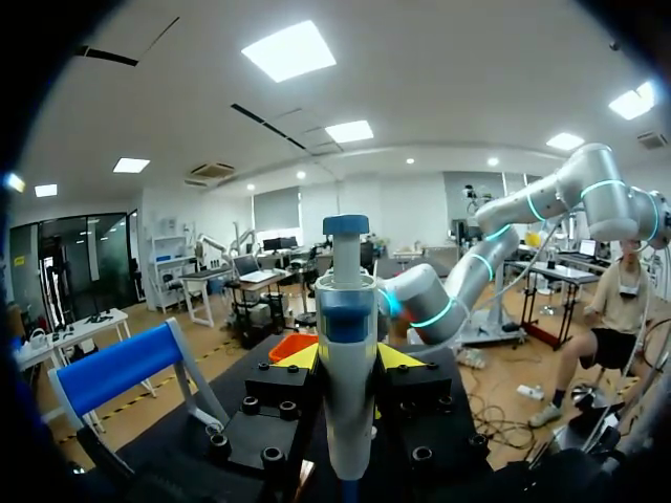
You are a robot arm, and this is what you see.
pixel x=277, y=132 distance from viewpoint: 2.58 meters
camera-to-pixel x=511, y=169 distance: 3.87 meters
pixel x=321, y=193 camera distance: 5.56 meters
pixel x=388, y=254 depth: 5.35 meters
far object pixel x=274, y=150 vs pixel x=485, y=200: pixel x=274, y=150
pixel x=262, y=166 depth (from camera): 3.91 meters
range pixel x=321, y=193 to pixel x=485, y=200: 4.37 meters
